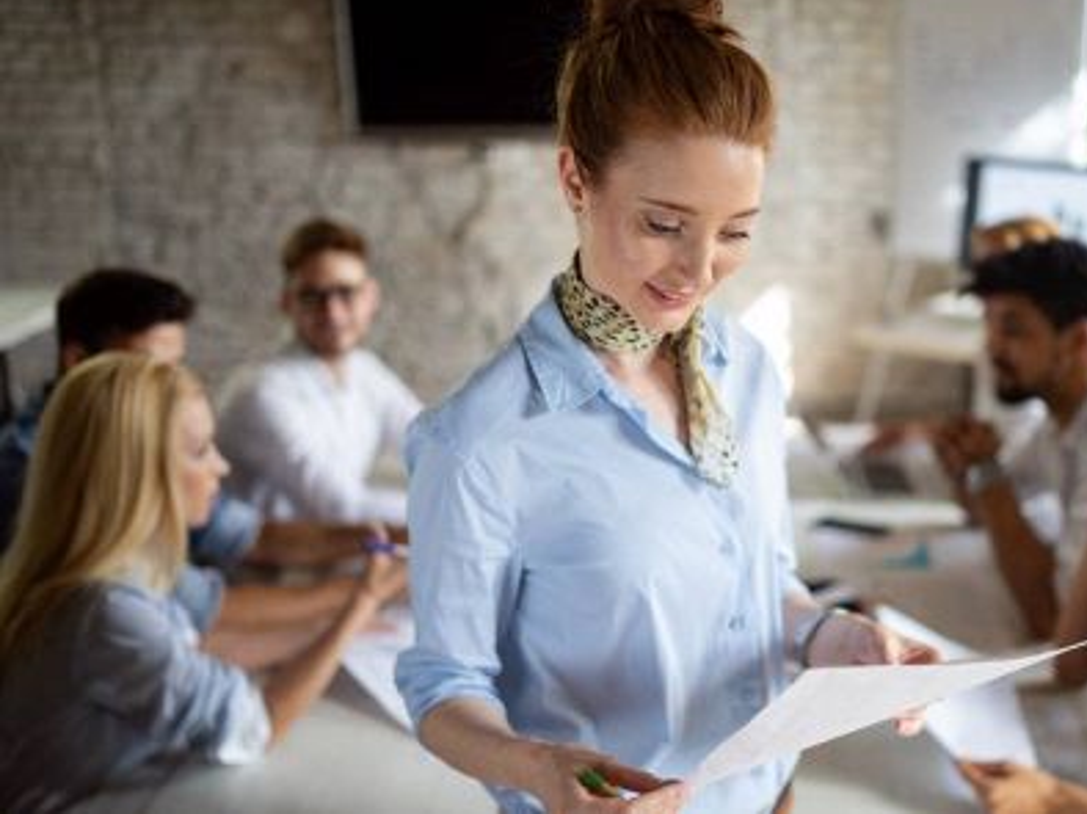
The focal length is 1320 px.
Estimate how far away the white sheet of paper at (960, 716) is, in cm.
169.3
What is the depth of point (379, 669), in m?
1.849
